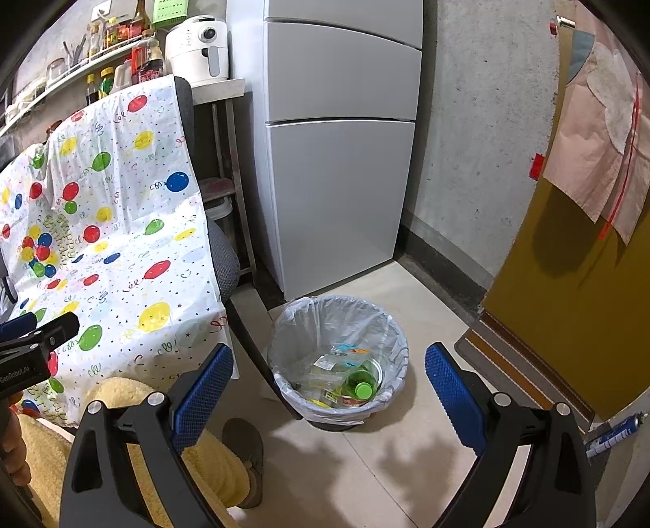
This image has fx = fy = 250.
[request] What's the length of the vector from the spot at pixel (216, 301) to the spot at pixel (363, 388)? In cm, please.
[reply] roughly 32.9cm
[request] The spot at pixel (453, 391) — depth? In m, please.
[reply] Around 0.080m.
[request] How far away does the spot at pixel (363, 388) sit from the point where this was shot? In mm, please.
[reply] That's 458mm.
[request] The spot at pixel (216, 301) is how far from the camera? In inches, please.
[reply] 11.5in.
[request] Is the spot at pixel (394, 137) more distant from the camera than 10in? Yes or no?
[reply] Yes.
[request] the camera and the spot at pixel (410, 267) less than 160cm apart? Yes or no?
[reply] Yes.
